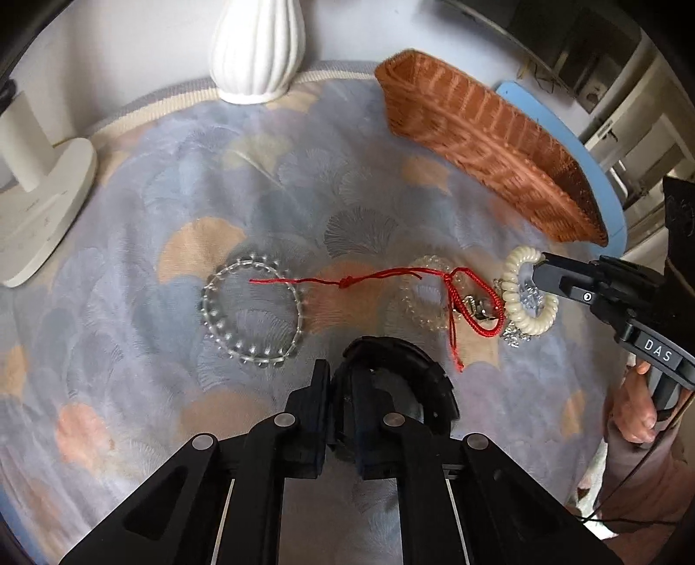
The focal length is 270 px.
Which has the lower depth value, the spot at x=187, y=343 or the spot at x=265, y=180?
Answer: spot at x=187, y=343
Looking at this photo, what's the depth of the spot at x=151, y=412 in centimetres? No need to be exact. Digits only.
Answer: 11
Is the spot at x=165, y=133 less than 7cm from the camera? Yes or no?
Answer: No
Depth of the spot at x=355, y=89 from the viewer in centimetres? No need to be exact. Digits only.
Answer: 24
What's the range from the camera to the spot at x=299, y=429 in centimetres? No need to be exact. Digits only.
Answer: 8
Determine the distance from the spot at x=265, y=180 to the spot at x=165, y=133. Use centimetres. No need to be exact. Digits only.
Answer: 12
Determine the distance from the spot at x=429, y=441 to the spot at x=187, y=343. Use centimetres. No need to be exact. Digits only.
Answer: 12
